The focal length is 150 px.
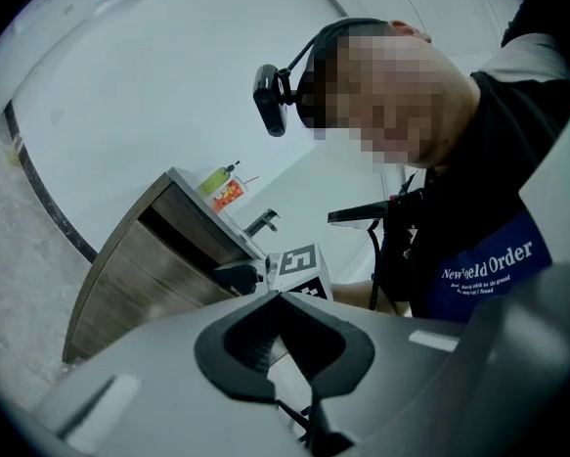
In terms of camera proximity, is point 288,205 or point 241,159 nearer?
point 241,159

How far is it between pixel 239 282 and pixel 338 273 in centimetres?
186.3

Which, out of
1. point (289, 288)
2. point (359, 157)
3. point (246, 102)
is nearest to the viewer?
point (289, 288)

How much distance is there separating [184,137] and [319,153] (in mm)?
932

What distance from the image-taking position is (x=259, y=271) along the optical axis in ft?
0.737

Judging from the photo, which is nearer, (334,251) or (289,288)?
(289,288)

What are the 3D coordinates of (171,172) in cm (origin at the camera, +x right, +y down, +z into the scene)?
(-15.7, -7.7, 16.5)

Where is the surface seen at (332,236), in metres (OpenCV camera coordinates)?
(0.497, 0.083, 1.510)

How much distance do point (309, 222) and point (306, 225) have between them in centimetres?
3.7

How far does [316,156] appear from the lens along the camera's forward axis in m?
1.068

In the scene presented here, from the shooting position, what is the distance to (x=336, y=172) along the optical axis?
49.18 inches

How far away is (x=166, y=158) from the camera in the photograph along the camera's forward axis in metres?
0.497

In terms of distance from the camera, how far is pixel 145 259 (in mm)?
175

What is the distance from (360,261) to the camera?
1.827 metres

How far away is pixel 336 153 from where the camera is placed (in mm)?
1177

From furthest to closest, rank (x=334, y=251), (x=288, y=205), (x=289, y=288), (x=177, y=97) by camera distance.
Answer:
1. (x=334, y=251)
2. (x=288, y=205)
3. (x=177, y=97)
4. (x=289, y=288)

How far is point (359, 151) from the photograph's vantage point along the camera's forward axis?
1.337 meters

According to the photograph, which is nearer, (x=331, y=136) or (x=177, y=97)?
(x=177, y=97)

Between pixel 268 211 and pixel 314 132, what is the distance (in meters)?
0.610

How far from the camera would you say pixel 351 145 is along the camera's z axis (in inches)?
49.11

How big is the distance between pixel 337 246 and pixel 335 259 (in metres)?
0.189

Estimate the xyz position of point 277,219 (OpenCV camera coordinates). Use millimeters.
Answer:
(-56, -64, 1063)

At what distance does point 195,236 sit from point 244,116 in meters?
0.695
